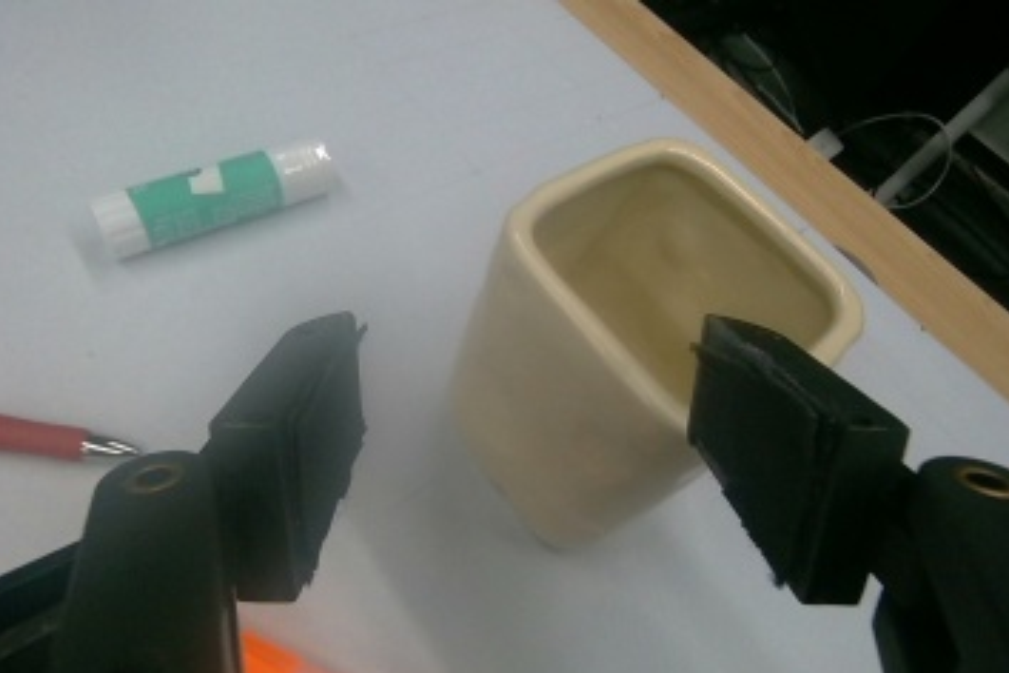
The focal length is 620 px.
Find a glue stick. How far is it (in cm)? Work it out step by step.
Position in the image: (192, 203)
Edge pixels: (102, 230), (328, 161)
Apparent span = √((328 - 102)² + (230 - 161)²) = 236 px
Actual span ≈ 9.4 cm
Distance = focal length × actual span / apparent span = 620 × 9.4 / 236 = 24.7 cm
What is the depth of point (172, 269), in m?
0.253
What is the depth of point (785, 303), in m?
0.183
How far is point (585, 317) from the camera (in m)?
0.145
